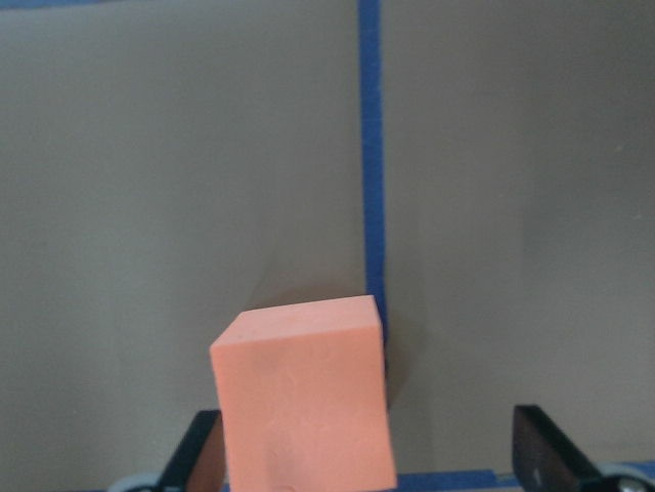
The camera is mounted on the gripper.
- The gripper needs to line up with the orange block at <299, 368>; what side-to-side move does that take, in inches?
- 0.9 in left
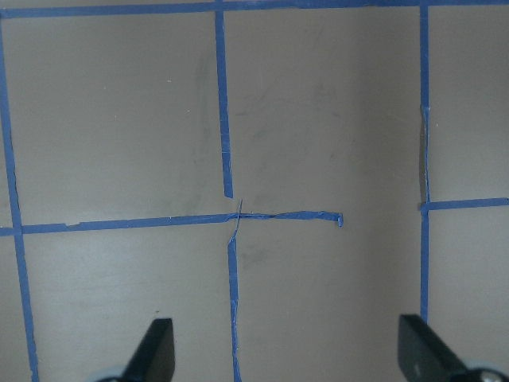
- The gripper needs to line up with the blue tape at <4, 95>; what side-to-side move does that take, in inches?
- 11.6 in left
